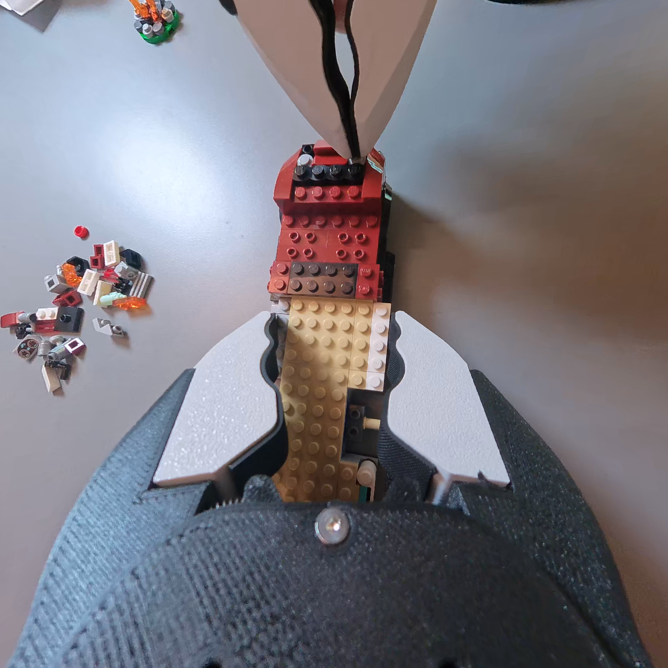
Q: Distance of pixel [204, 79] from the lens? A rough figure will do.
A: 8 inches
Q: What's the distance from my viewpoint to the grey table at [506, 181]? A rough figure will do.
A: 6 inches
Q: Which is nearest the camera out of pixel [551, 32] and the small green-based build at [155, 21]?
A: pixel [551, 32]
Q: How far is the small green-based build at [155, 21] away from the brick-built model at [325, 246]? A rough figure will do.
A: 9 inches
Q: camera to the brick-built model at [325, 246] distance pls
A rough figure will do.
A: 5 inches
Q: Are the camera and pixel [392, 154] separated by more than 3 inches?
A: yes
